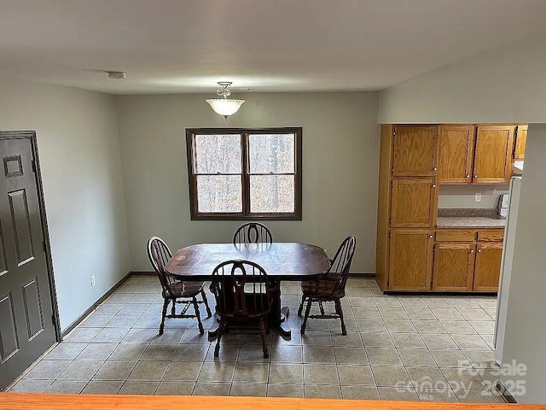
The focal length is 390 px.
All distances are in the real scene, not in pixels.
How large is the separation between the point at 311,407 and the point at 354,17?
1317 millimetres

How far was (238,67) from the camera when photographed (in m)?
2.71

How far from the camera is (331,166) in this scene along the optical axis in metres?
5.17

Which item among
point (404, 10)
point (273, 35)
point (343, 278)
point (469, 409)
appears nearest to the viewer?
point (469, 409)

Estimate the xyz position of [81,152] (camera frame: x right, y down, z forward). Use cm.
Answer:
(-212, -58, 432)

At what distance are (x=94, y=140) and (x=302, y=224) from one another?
280 centimetres

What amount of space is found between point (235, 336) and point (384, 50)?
296 centimetres

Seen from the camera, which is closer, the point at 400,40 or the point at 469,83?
the point at 400,40

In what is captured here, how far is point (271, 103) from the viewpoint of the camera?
5.05 metres

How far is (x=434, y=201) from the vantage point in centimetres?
463

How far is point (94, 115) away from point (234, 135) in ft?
5.57

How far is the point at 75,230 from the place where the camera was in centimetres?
421

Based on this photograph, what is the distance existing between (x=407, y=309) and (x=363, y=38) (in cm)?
355

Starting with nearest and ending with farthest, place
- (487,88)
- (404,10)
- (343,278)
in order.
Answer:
(404,10) → (487,88) → (343,278)

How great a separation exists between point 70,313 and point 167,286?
115 centimetres

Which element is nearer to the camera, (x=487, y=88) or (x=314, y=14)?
(x=314, y=14)

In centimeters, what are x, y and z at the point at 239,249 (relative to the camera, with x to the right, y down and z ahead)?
(-38, 50, 437)

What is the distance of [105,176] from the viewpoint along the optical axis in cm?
489

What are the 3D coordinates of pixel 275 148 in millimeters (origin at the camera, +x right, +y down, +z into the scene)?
(28, -755, 5211)

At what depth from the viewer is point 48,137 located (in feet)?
12.2

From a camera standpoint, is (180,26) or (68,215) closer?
(180,26)

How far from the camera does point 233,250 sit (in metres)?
4.33

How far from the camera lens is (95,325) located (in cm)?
421
